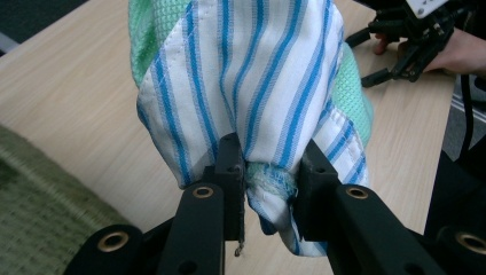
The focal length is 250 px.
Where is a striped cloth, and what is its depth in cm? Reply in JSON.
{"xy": [252, 86], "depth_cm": 8.4}
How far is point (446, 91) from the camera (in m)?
0.415
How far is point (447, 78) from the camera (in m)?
0.429
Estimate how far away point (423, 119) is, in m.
0.383
